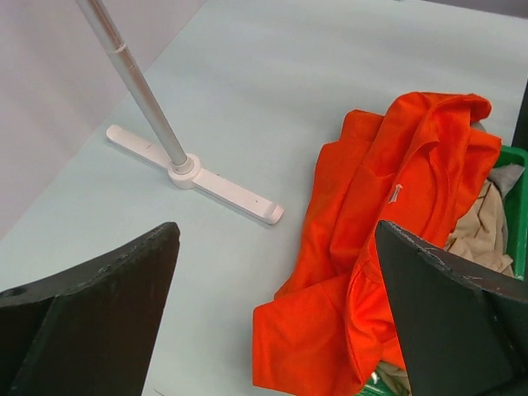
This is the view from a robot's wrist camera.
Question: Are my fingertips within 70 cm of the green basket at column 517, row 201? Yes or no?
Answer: Yes

